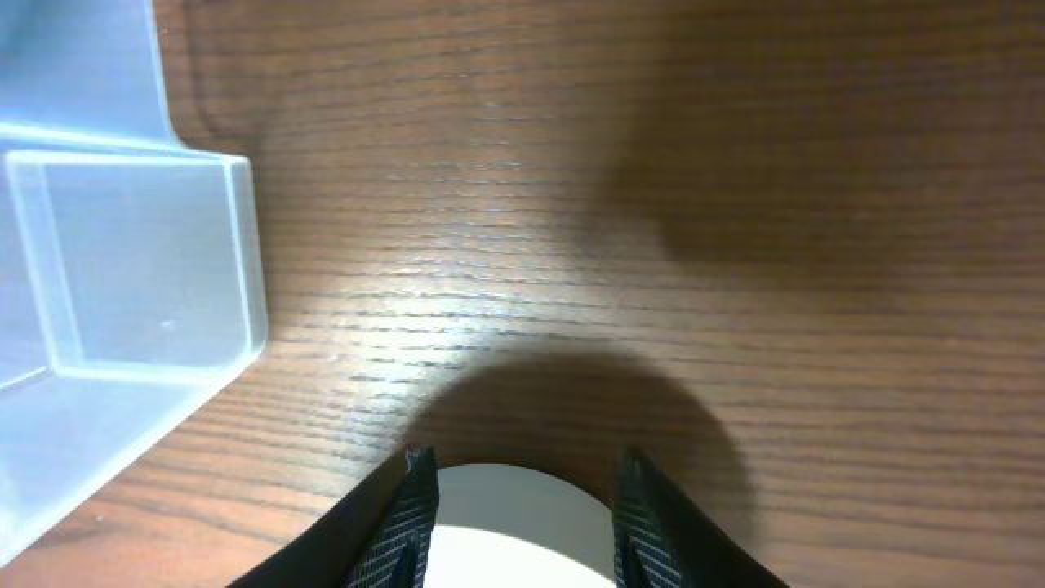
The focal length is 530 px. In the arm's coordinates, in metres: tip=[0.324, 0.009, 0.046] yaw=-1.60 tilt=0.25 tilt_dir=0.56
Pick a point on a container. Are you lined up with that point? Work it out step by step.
Container: at (136, 327)
Going straight down, the gripper lands at: (547, 370)
Offset right in the picture ≈ -0.133 m
Offset up in the picture ≈ 0.006 m
Picture right, in the arm's axes = (cos(yaw), sin(yaw)) = (cos(-1.60), sin(-1.60)) = (-0.029, -1.000)
Picture up, in the arm's axes = (-sin(yaw), cos(yaw)) = (1.000, -0.029)
Move = offset right * picture right + offset up * picture up = -0.133 * (-0.029, -1.000) + 0.006 * (1.000, -0.029) = (0.010, 0.133) m
New position = tip + move = (0.324, 0.009) + (0.010, 0.133) = (0.334, 0.142) m
Distance to move = sqrt(0.010^2 + 0.133^2) = 0.133 m
Lined up (within 0.02 m)? 0.133 >= 0.02, so no
